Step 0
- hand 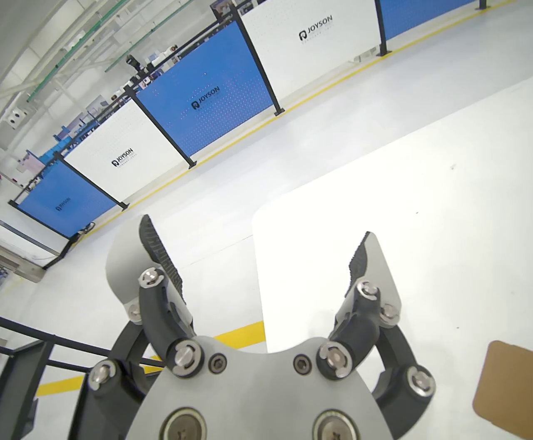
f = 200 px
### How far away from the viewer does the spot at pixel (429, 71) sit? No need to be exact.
5ft

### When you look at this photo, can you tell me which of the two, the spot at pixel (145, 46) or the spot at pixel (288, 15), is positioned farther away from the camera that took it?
the spot at pixel (145, 46)

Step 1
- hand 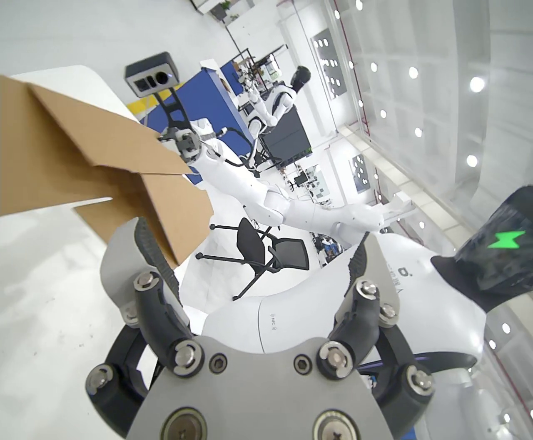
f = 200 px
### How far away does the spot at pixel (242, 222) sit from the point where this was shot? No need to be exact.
6ft

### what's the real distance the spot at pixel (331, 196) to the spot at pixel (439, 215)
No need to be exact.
10ft

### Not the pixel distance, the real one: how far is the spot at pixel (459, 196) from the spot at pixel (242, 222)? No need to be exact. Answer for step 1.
18ft

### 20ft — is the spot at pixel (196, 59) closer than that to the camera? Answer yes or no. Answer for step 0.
yes

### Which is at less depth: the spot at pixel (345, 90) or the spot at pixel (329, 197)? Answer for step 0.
the spot at pixel (329, 197)

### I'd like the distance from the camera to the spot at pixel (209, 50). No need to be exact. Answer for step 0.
7ft

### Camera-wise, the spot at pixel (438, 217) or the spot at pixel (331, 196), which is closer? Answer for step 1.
the spot at pixel (438, 217)

